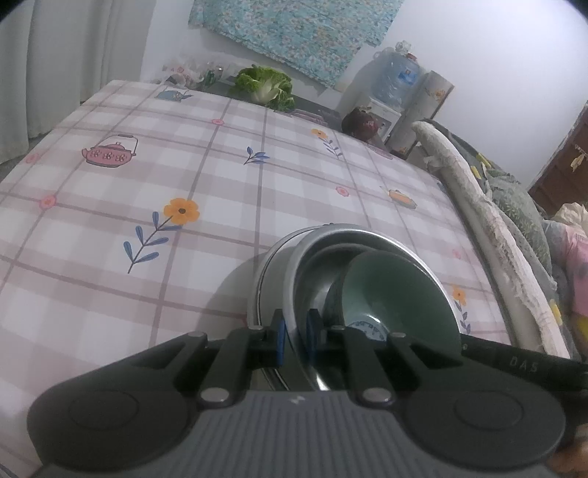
Input: what depth is the spot at (136, 215) at
[inches] No need to be exact. Just the number.
Output: 9
Input: Measure the straight-line distance from the spot at (119, 249) to the spot at (411, 271). [inches] No need to be exact. Just the number.
Output: 9
Input: Please give distance of the spot at (136, 215) from the spot at (94, 294). [inches] No need to be exact. Just the number.
Output: 3
Input: What's the z-distance of the spot at (119, 249) from the camera in inches? No need to be exact. Just the number.
Output: 8
Input: Under 20 inches from the camera, the spot at (113, 217)?
Output: Yes
